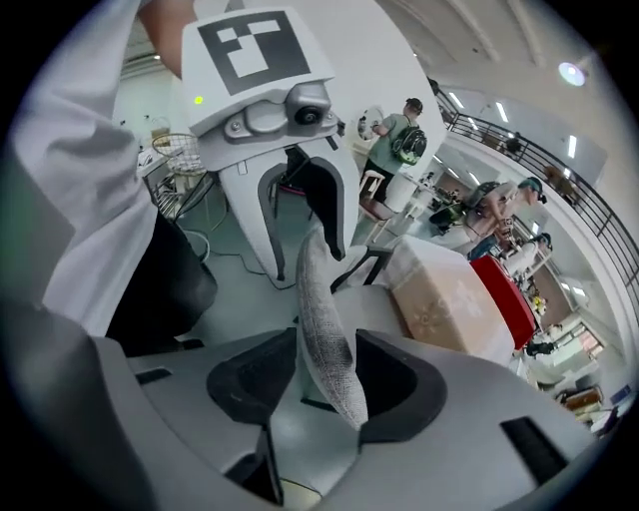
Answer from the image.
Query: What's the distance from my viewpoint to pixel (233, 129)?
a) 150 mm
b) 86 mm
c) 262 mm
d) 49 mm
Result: b
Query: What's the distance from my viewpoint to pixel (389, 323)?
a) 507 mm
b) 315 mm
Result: a
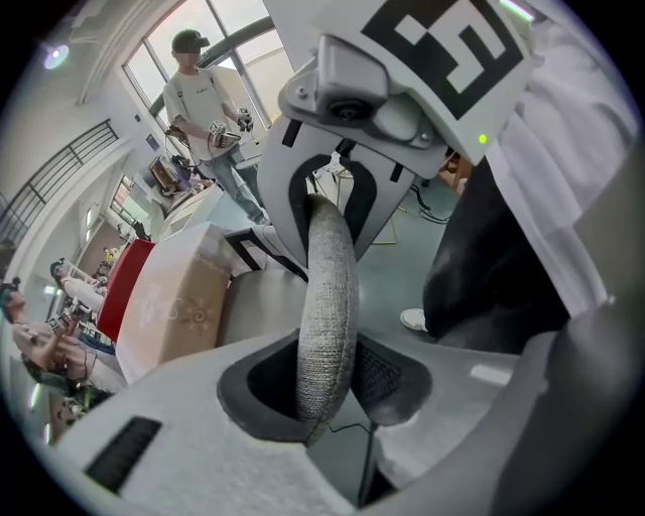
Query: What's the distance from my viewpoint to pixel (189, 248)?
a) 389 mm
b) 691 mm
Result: a
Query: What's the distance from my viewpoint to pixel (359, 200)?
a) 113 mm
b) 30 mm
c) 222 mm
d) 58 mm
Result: a
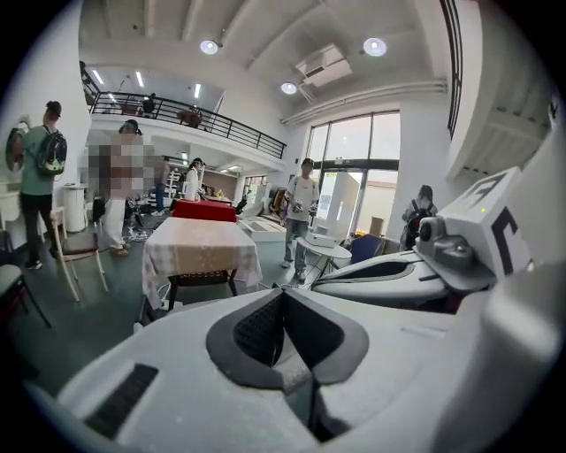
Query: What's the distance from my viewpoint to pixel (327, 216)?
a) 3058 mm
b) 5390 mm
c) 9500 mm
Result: a
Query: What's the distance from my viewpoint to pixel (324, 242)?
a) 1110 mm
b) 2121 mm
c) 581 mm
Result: a
